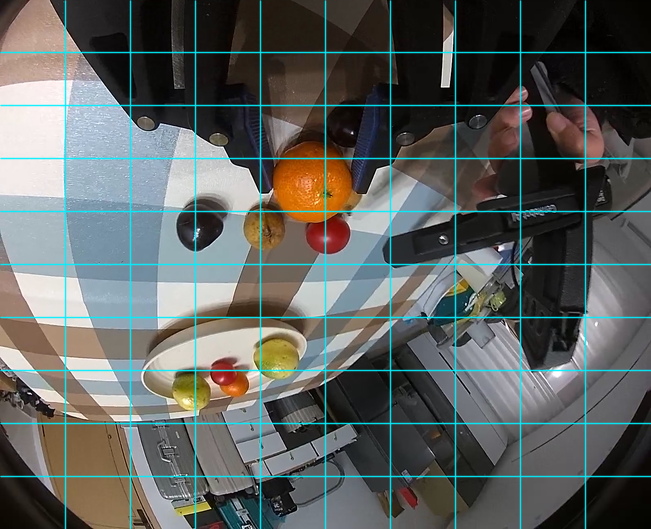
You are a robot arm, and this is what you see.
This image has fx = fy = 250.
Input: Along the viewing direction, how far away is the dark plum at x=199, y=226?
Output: ~0.114 m
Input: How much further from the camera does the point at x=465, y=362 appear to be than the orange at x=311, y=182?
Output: ~2.501 m
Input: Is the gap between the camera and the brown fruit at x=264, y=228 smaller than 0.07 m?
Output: Nope
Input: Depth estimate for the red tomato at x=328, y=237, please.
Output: ~0.159 m
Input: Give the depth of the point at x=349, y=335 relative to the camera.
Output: ~0.372 m
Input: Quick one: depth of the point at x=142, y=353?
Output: ~0.181 m
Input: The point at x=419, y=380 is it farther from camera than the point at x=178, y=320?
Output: Yep
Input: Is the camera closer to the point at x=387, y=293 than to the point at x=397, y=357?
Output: Yep
